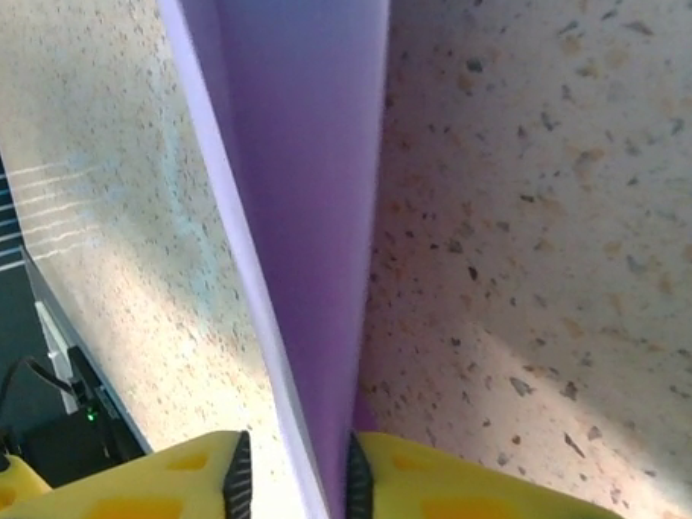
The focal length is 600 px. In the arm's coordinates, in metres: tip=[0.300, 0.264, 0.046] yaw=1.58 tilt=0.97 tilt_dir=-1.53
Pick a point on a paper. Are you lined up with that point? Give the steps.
Paper: pixel (274, 22)
Going straight down, the gripper lands at: (468, 363)
Offset right in the picture ≈ -0.058 m
Offset up in the picture ≈ 0.056 m
Picture right, in the arm's axes = (cos(yaw), sin(yaw)) = (cos(1.58), sin(1.58)) = (-0.009, 1.000)
Picture up, in the arm's axes = (-sin(yaw), cos(yaw)) = (-1.000, -0.009)
Move = offset right * picture right + offset up * picture up = -0.058 * (-0.009, 1.000) + 0.056 * (-1.000, -0.009) = (-0.055, -0.059) m
New position = tip + move = (0.300, 0.264) + (-0.055, -0.059) = (0.245, 0.205) m
Distance to move = sqrt((-0.055)^2 + (-0.059)^2) = 0.081 m
Lined up (within 0.02 m)? 0.081 >= 0.02, so no
